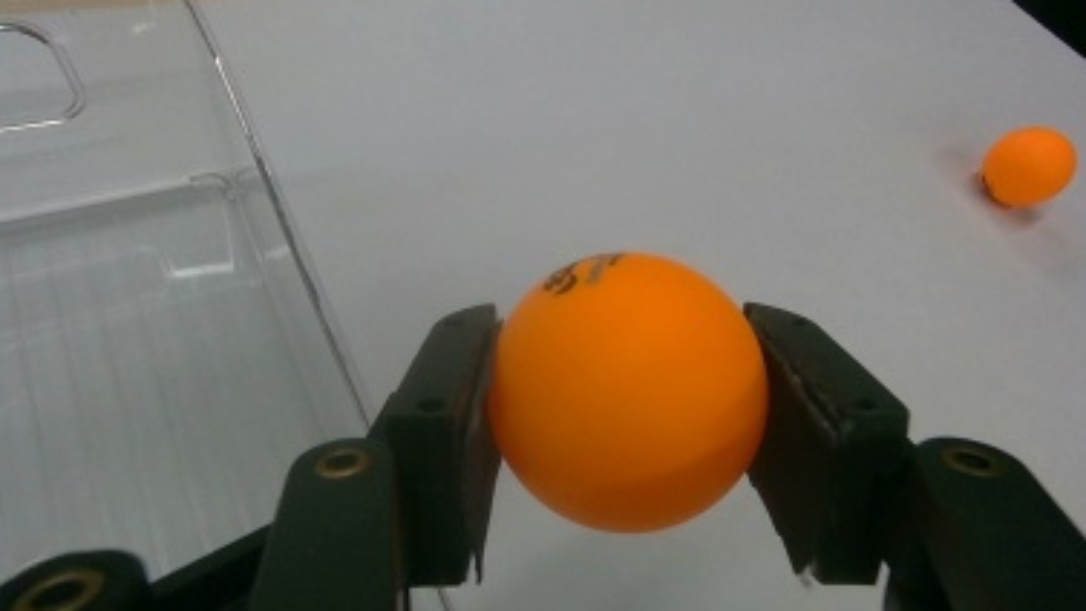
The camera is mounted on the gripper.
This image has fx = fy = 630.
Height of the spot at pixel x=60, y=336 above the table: 0.000 meters
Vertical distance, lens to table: 0.197 meters
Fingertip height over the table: 0.101 meters
